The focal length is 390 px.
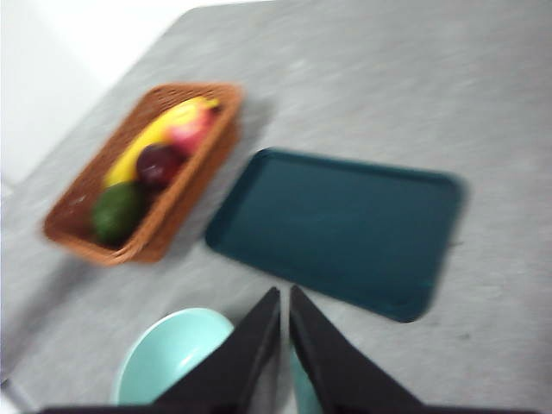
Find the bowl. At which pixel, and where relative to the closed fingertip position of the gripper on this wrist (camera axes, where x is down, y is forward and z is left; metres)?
(168, 354), offset (0.113, 0.251, 0.110)

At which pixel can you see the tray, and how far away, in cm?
[345, 228], 40.9 cm

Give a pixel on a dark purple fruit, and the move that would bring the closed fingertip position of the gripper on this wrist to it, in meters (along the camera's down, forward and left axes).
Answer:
[158, 164], offset (-0.084, 0.381, 0.162)

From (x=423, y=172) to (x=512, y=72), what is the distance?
7.07 inches

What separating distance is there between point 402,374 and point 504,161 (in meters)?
0.233

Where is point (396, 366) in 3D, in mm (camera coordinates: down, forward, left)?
(131, 317, -92)

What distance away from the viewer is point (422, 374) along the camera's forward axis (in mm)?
307

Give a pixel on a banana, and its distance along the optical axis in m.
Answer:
(155, 134), 0.566 m

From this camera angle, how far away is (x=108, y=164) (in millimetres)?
579

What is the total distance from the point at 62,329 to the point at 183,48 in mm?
605

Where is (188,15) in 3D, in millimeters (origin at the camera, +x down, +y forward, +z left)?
(-453, 931, 225)

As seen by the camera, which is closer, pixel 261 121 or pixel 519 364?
pixel 519 364

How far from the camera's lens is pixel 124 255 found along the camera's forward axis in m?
0.425

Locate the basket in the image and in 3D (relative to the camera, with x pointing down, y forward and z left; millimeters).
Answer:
[82, 185], at (-28, 551, 282)

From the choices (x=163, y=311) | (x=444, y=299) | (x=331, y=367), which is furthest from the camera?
(x=163, y=311)

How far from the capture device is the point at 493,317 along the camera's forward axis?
0.312 meters

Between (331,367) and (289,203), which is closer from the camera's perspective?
(331,367)

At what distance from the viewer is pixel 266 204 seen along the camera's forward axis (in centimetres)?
47.2

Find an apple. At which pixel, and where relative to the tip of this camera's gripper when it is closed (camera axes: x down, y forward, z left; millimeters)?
(191, 131), offset (-129, 397, 122)

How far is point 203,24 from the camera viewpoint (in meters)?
0.870

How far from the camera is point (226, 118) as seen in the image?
51.0 cm

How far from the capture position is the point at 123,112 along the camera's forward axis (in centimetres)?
76.0

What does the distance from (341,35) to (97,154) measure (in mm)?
423
